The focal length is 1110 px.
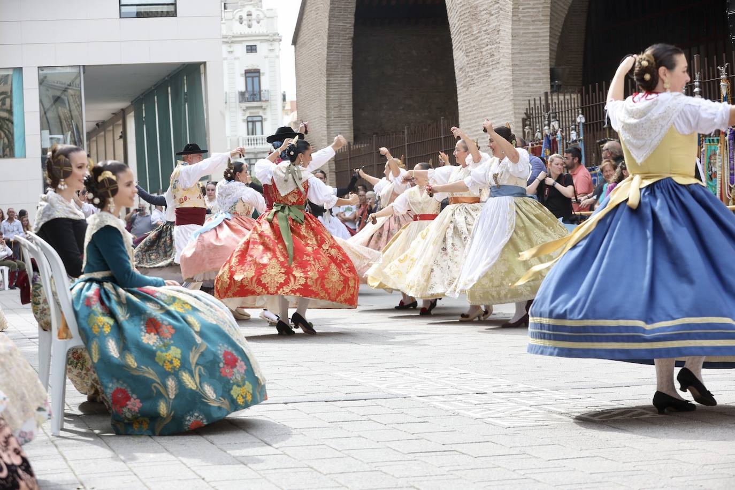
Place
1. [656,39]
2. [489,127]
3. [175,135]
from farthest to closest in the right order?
[175,135] → [656,39] → [489,127]

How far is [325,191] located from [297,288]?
1042 mm

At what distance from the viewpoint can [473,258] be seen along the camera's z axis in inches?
394

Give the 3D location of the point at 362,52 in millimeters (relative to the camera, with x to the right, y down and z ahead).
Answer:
(-136, -5170, 29828)

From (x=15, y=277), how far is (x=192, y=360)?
17.6m

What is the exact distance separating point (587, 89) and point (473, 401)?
49.9 ft

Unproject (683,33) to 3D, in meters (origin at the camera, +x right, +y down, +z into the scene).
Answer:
(6.61, -4.42, 23.25)

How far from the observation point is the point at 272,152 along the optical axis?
9.81m

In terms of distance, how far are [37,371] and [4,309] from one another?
8.10m

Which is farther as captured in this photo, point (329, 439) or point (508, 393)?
point (508, 393)

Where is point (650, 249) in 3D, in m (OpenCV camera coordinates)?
(1.31, 0.02, 5.15)

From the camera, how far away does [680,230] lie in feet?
16.9

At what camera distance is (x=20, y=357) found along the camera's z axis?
3.96 m

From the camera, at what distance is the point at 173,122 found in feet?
99.8

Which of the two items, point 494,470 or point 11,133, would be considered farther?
point 11,133

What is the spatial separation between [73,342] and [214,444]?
2.77ft

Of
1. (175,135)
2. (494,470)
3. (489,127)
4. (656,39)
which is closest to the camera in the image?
(494,470)

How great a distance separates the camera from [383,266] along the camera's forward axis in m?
12.1

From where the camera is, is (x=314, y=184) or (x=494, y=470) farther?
(x=314, y=184)

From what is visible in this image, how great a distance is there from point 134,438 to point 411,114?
25718mm

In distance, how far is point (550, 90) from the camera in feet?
56.6

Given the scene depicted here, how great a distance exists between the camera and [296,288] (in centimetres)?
930

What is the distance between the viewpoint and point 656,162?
541cm
